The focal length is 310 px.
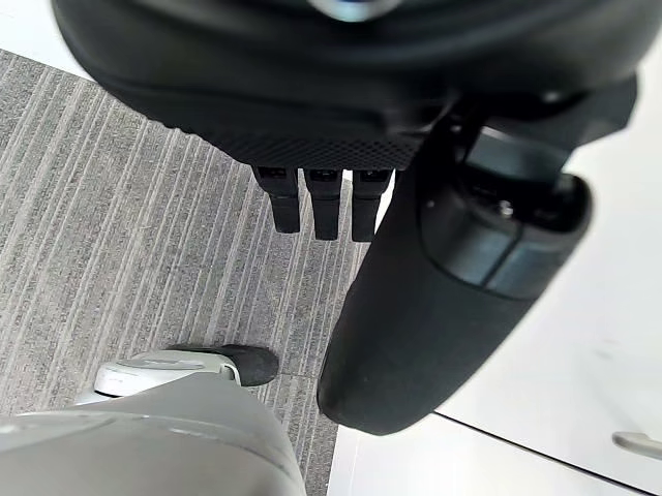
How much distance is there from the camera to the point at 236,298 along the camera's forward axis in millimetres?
566

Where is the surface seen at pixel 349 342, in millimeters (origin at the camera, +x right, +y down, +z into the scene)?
(1, 17, 67)

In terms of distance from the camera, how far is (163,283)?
0.532 metres

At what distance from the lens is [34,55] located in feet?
1.636

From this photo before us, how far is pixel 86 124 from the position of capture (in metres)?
0.534

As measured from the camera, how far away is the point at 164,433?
114 millimetres

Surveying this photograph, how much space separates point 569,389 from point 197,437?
262 millimetres

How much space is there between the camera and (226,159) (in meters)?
0.600

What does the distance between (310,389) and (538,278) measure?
0.594 metres

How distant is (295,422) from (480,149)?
2.011ft

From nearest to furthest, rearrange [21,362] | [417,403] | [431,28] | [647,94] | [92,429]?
[431,28]
[417,403]
[92,429]
[647,94]
[21,362]

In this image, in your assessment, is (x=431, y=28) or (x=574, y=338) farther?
(x=574, y=338)

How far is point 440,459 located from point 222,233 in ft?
1.614

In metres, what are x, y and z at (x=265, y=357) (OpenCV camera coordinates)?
(-0.145, 0.172, 0.556)

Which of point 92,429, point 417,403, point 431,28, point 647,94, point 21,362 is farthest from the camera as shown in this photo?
point 21,362

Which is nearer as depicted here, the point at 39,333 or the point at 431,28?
the point at 431,28

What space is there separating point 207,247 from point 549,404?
543 millimetres

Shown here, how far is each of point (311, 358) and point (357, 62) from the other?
1.955 ft

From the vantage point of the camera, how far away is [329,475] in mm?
570

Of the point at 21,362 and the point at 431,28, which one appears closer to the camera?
the point at 431,28

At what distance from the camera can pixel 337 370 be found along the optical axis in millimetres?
72

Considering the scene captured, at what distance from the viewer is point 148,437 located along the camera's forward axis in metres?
0.110

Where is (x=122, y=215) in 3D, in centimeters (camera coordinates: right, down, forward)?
(-38.4, -7.9, 53.0)
